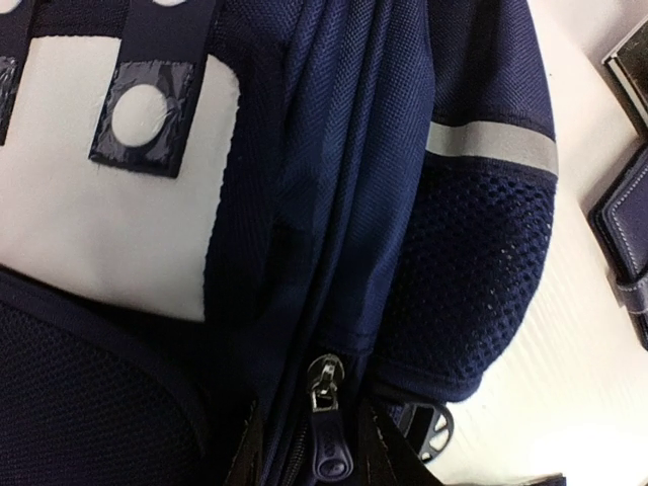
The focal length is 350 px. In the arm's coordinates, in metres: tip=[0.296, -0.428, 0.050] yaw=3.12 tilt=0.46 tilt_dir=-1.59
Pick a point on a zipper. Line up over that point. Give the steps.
Zipper: at (331, 460)
Going straight down, the gripper lands at: (316, 411)
Error right in the image ≈ 0.004 m
Error up in the image ≈ -0.009 m
Image right, in the arm's axes = (cos(yaw), sin(yaw)) = (cos(3.12), sin(3.12)) = (-1.000, 0.022)
Image up, in the arm's axes = (-sin(yaw), cos(yaw)) = (-0.022, -1.000)
Move = error right × image right + error up × image up = 0.004 × (-1.000, 0.022) + (-0.009) × (-0.022, -1.000) = (-0.004, 0.009) m
New position = tip + move = (0.296, -0.428) + (-0.004, 0.009) = (0.292, -0.419) m
Length of the move = √((-0.004)² + 0.009²) = 0.010 m
Lined up to begin with (within 0.02 m)? 0.010 < 0.02, so yes
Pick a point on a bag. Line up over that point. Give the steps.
Bag: at (277, 208)
Going straight down, the gripper lands at: (316, 411)
Error right in the image ≈ -0.008 m
Error up in the image ≈ 0.059 m
Image right, in the arm's axes = (cos(yaw), sin(yaw)) = (cos(3.12), sin(3.12)) = (-1.000, 0.022)
Image up, in the arm's axes = (-sin(yaw), cos(yaw)) = (-0.022, -1.000)
Move = error right × image right + error up × image up = -0.008 × (-1.000, 0.022) + 0.059 × (-0.022, -1.000) = (0.007, -0.059) m
New position = tip + move = (0.296, -0.428) + (0.007, -0.059) = (0.303, -0.487) m
Length of the move = √(0.007² + (-0.059)²) = 0.059 m
Lined up to begin with (within 0.02 m)? 0.059 ≥ 0.02, so no
